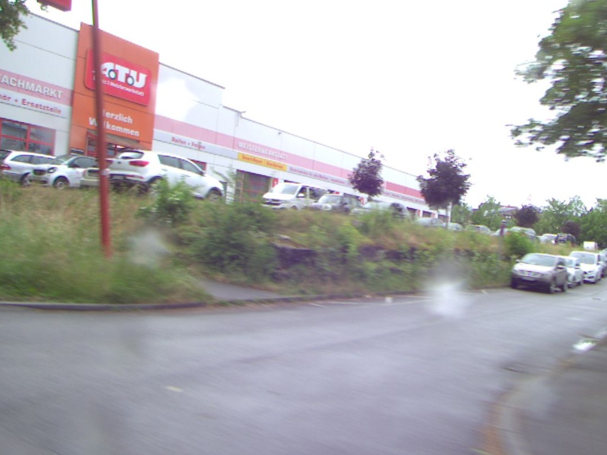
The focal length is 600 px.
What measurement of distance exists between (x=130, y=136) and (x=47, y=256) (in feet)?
81.9

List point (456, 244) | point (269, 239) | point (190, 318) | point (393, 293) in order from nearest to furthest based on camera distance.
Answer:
point (190, 318) < point (269, 239) < point (393, 293) < point (456, 244)

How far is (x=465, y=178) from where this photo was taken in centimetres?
3007

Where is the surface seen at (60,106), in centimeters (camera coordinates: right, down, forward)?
(-1191, -573, 3023)

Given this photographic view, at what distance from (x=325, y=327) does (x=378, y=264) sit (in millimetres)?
8242

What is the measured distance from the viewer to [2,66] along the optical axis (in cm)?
2782

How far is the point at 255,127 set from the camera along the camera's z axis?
140 feet

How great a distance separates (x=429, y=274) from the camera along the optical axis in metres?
19.3

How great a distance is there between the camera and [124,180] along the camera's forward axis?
19.0 meters

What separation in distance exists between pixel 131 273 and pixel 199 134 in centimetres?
2960

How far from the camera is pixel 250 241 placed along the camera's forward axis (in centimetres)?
1416

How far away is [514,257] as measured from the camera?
27981 millimetres

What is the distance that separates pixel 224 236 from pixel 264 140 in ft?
97.3

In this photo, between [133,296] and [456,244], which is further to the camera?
[456,244]

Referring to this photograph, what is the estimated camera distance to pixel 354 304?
43.4 feet

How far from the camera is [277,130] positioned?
1760 inches

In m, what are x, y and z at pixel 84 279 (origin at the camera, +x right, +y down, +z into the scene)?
(-3.27, 0.75, 9.14)

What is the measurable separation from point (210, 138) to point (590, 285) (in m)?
24.5

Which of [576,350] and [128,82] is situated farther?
[128,82]

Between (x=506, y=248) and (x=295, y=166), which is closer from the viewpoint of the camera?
(x=506, y=248)

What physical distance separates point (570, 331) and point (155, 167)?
13.1 meters

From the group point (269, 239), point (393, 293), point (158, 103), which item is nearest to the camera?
point (269, 239)

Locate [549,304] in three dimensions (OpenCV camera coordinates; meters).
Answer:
(8.06, 2.43, 19.09)
